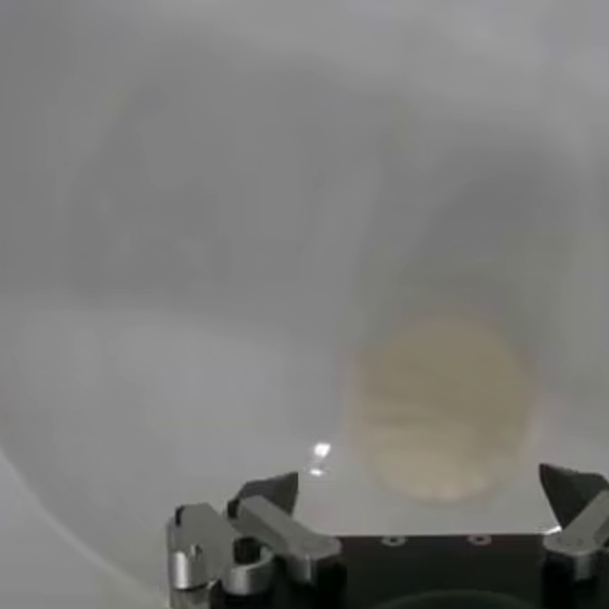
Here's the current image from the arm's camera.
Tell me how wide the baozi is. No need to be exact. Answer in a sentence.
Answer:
It's about 8cm across.
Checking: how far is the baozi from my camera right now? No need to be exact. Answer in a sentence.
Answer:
It's 27cm away.
